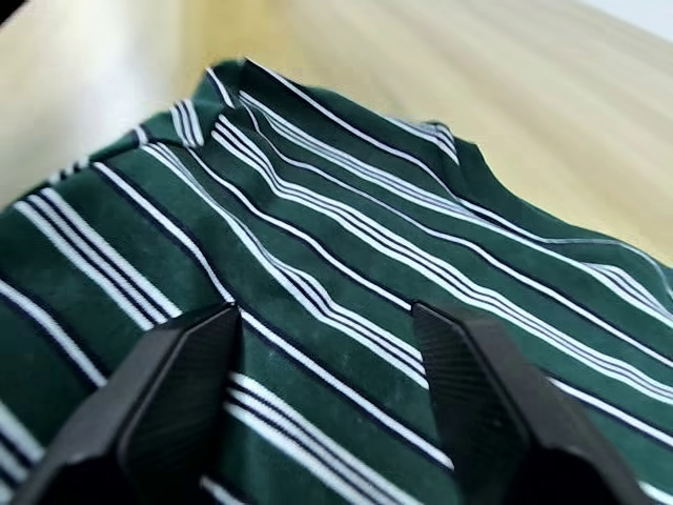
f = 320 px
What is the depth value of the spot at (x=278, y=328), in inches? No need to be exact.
4in

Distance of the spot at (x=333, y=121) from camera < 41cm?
yep

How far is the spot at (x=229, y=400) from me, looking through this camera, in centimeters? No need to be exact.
9cm

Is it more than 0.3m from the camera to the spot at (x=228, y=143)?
nope

